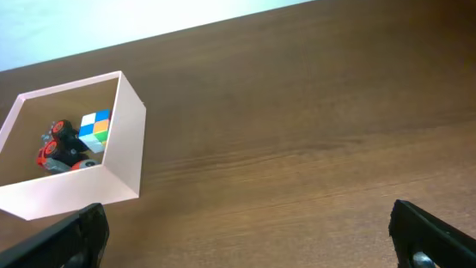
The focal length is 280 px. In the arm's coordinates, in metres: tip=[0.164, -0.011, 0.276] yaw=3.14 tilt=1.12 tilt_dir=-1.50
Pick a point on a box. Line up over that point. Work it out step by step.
Box: at (14, 185)
Where the gripper would land: below the image
Gap right in the image ≈ -0.327 m
Gap up in the image ≈ 0.121 m
Image right, in the arm's axes = (cos(yaw), sin(yaw)) = (cos(3.14), sin(3.14)) = (-1.000, 0.002)
Image up, in the arm's axes = (-sin(yaw), cos(yaw)) = (-0.002, -1.000)
Move = gap right × image right + gap up × image up = -0.327 × (-1.000, 0.002) + 0.121 × (-0.002, -1.000) = (0.327, -0.122) m
New position = tip + move = (0.164, -0.011) + (0.327, -0.122) = (0.491, -0.133) m
Length of the move = √(0.327² + (-0.122)²) = 0.349 m
Lined up to begin with (within 0.02 m)? 0.349 ≥ 0.02, so no
